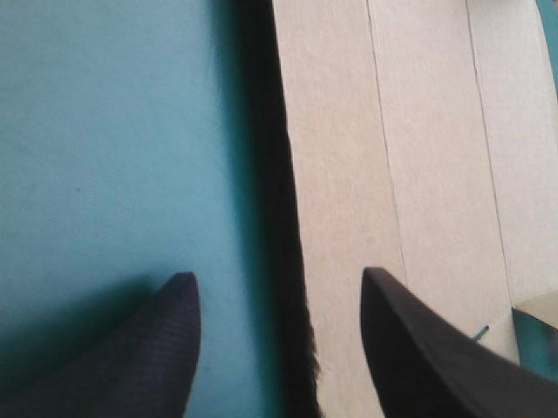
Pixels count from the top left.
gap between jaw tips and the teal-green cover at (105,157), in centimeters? Approximately 6.2 centimeters.
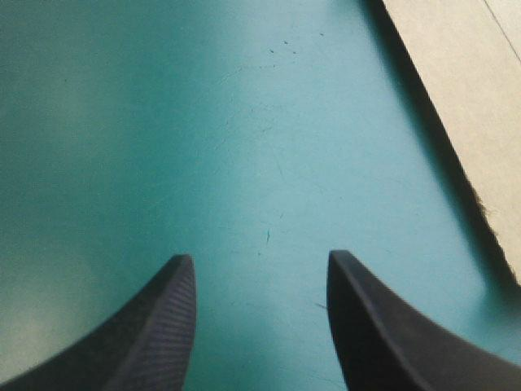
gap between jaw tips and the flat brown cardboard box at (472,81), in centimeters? Approximately 25.8 centimeters.
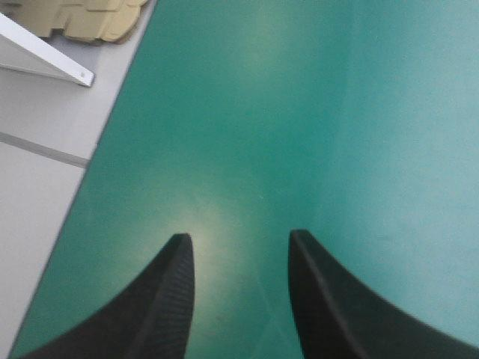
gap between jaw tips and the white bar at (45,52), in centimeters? Approximately 25.0 centimeters.
